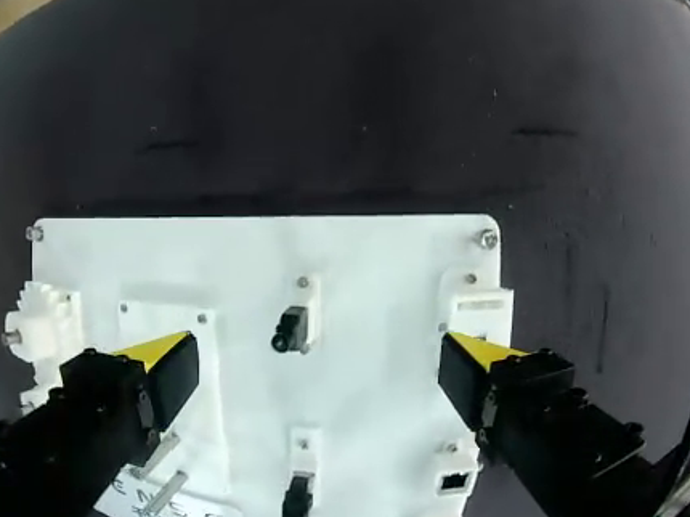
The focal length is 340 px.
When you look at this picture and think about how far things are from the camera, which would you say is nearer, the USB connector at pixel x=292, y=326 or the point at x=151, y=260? The USB connector at pixel x=292, y=326
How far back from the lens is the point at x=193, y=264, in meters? Approx. 0.16 meters
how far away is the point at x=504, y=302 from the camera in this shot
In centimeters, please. Approx. 13 centimeters
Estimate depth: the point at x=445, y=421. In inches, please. Approx. 6 inches
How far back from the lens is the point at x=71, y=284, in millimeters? Approx. 165 millimeters
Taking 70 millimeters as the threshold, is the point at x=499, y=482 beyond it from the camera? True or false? True
